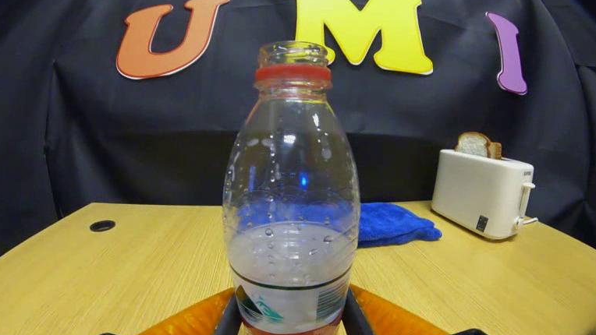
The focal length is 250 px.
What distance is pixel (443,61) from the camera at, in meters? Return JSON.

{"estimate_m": 0.479}

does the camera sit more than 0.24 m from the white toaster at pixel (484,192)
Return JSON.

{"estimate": true}

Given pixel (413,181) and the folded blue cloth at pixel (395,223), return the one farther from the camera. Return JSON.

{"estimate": "pixel (413,181)"}

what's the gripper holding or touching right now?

a clear plastic bottle

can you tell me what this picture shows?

a clear plastic bottle with no cap is up close in front of a wooden table with a blue cloth and a white toaster with bread in it, and there are colorful letters on a black backdrop behind.

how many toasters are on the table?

just one

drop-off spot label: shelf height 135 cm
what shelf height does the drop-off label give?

the label gives a shelf height of 135 cm.

